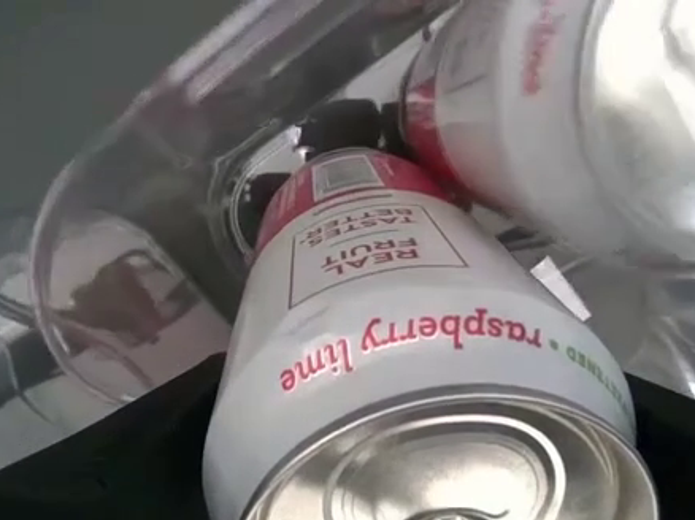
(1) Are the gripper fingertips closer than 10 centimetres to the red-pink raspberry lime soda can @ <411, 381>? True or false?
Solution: True
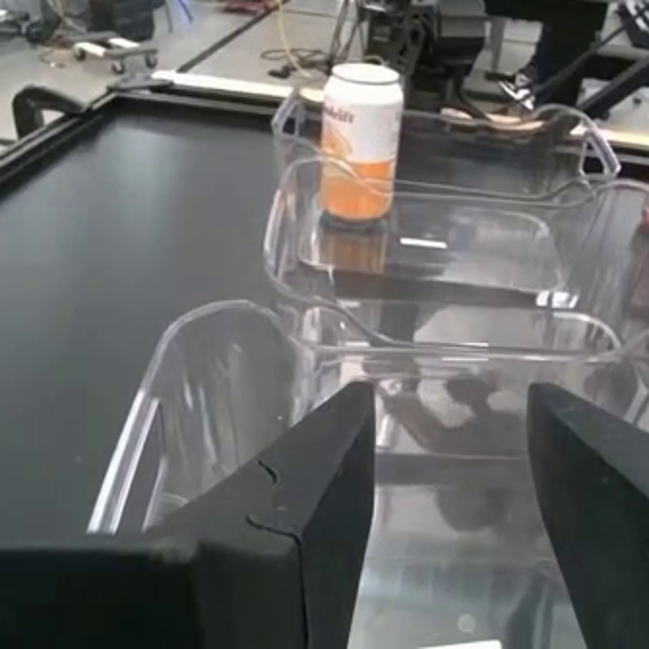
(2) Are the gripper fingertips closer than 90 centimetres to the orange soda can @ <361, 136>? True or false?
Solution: True
